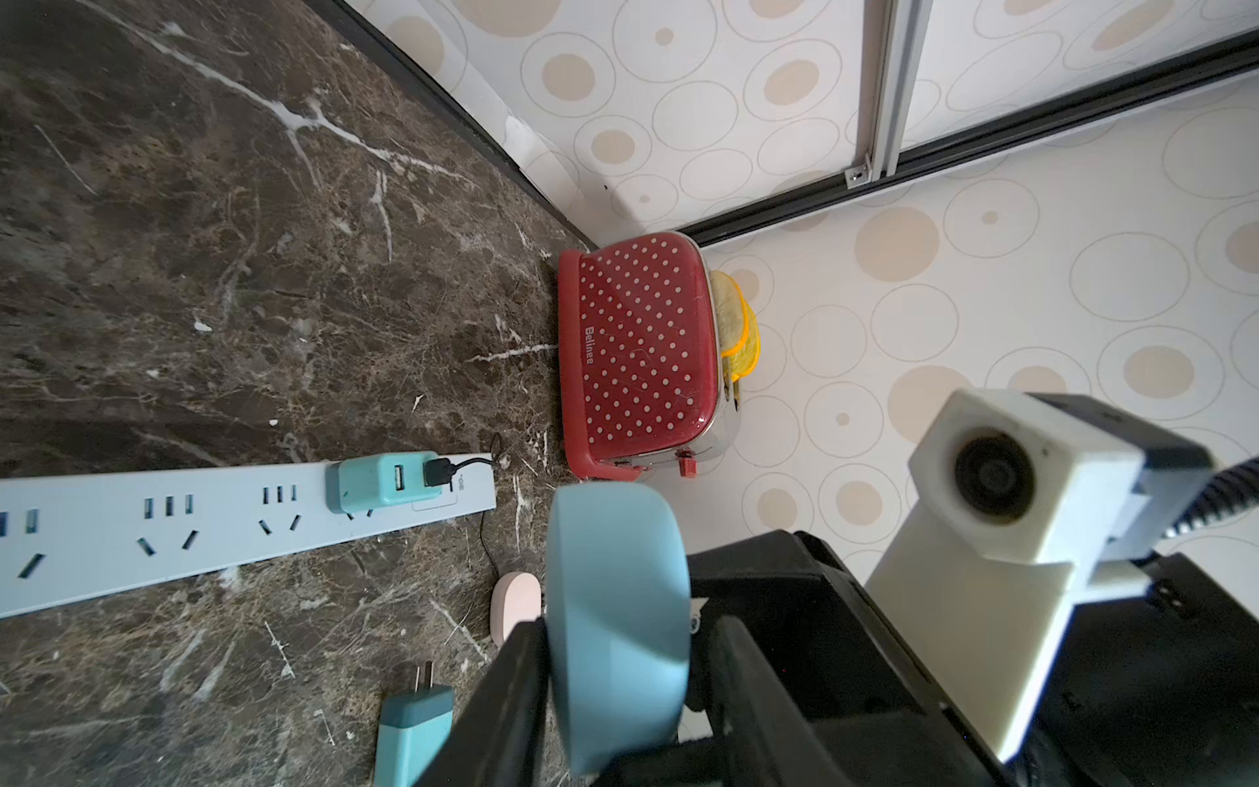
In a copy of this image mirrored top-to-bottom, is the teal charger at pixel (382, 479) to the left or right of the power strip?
right
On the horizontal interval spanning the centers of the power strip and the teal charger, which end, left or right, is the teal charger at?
right
